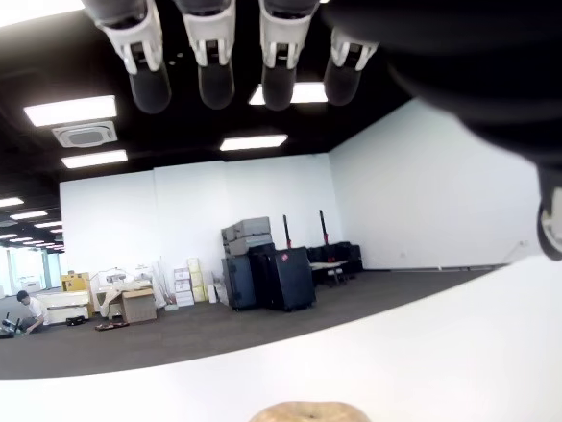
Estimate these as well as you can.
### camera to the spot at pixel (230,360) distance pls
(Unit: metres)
0.569

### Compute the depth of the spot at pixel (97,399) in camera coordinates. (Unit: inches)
16.8

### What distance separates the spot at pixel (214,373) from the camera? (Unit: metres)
0.519

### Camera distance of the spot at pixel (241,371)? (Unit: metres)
0.511

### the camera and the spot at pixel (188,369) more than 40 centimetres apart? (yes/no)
Yes.

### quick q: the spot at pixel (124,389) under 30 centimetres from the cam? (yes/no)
No.

